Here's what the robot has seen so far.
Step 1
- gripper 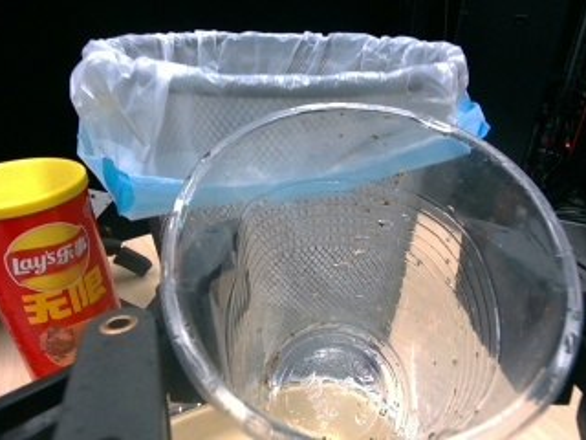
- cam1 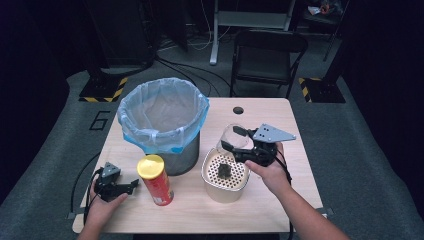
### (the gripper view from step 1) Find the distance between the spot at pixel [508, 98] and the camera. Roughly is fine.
149 centimetres.

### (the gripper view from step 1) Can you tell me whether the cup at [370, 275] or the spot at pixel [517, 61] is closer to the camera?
The cup at [370, 275].

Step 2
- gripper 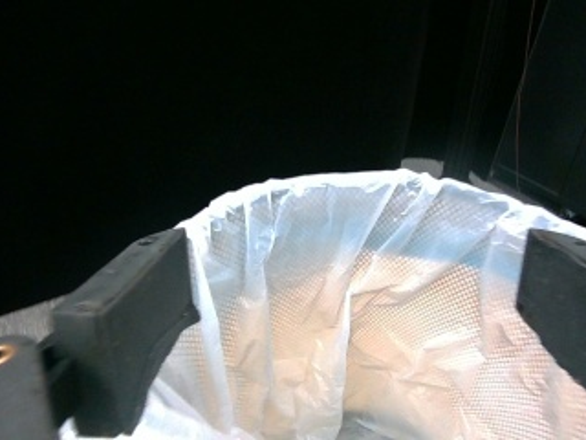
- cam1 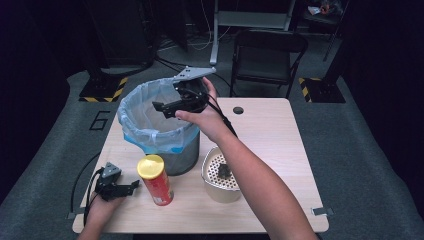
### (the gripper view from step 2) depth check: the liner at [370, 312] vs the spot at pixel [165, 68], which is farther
The spot at pixel [165, 68].

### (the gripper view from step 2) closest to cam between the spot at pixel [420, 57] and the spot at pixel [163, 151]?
The spot at pixel [163, 151].

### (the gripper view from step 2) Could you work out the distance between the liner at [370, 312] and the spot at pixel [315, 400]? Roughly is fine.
8 centimetres.

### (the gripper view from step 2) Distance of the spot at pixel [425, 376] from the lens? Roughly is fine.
30 centimetres.

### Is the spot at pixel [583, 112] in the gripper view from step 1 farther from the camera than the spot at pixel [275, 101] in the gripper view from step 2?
Yes.

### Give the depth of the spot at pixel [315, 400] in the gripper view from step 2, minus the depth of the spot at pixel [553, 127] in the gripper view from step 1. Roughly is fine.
-149 centimetres.

